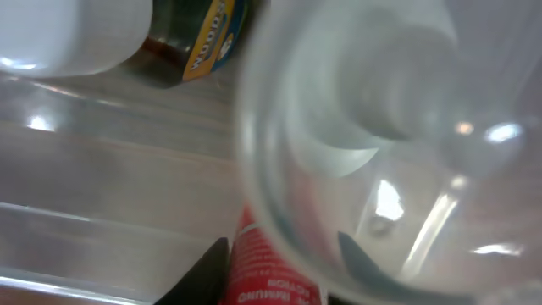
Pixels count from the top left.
Compute the distance along the gripper's forward axis from the finger tips to the bottle at pixel 168,43. (in mm) A rough figure will do. Leave out the unit. 15
what correction lines the end effector up with the container at pixel 390,114? horizontal and vertical
(in mm) A rough figure will do. right 72, then up 23
How far away does the container at pixel 390,114 sit from the point where this was shot (mm)? A rough figure will do. Leave out the unit. 163
need to line up on the bottle at pixel 168,43, how much each way
(in mm) A rough figure will do. left 30, then up 67
